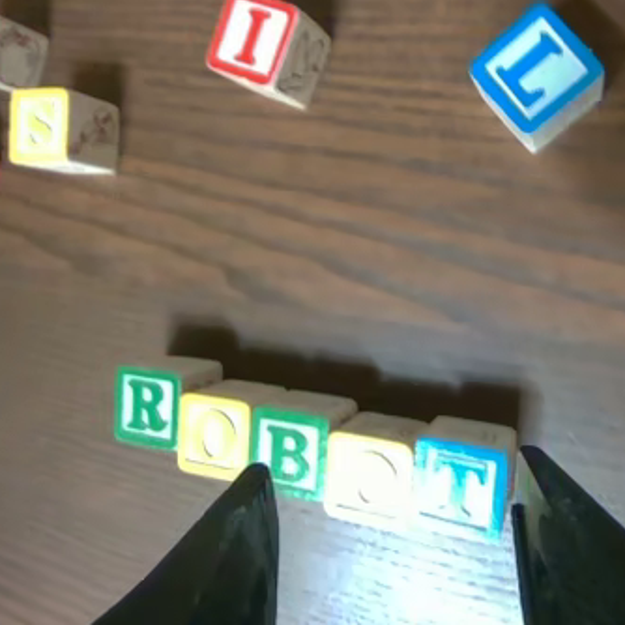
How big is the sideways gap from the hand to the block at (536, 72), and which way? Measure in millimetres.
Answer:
47 millimeters right
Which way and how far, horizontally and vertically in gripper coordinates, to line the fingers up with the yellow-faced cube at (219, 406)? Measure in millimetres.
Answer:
58 millimeters left, 61 millimeters down
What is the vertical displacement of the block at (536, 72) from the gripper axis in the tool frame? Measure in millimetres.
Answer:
54 millimeters up
